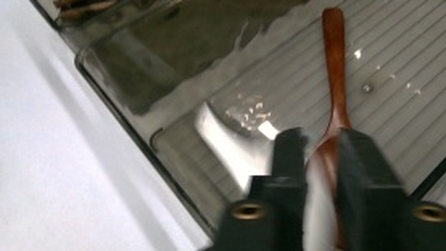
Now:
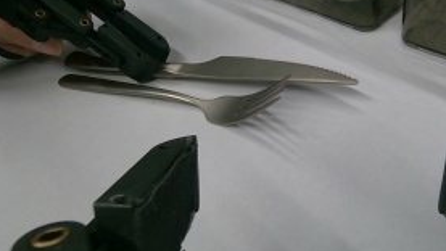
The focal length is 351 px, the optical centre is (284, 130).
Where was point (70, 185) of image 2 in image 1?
out of view
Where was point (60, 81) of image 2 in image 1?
out of view
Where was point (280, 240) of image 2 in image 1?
out of view
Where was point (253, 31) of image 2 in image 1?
out of view
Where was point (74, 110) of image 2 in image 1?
out of view
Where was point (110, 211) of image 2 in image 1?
on the gripper
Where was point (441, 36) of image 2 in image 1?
out of view
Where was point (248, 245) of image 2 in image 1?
out of view
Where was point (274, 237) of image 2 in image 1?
out of view
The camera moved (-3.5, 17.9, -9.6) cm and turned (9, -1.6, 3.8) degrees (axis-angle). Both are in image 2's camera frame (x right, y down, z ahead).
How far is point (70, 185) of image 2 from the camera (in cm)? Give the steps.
Same point in image 1: out of view, so can't triangulate
Depth ≈ 18.9 cm
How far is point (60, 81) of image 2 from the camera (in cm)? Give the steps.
Same point in image 1: out of view, so can't triangulate
Depth ≈ 25.8 cm
